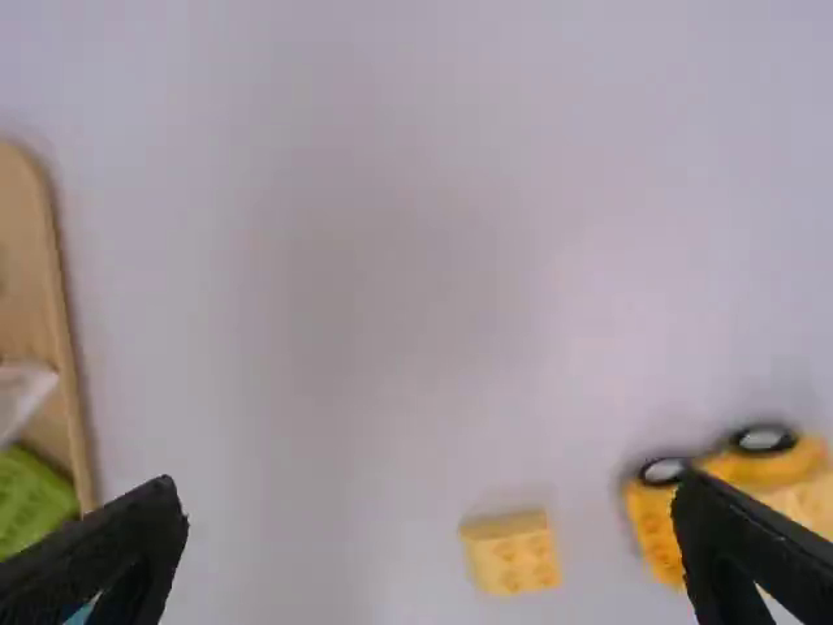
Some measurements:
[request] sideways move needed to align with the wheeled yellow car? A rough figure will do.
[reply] Right by 17cm
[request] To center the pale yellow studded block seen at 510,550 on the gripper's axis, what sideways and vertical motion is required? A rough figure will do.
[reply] Right by 4cm and down by 15cm
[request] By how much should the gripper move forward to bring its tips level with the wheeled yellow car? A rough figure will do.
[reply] 11cm
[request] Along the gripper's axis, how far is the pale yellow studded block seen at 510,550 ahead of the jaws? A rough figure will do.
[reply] 11cm
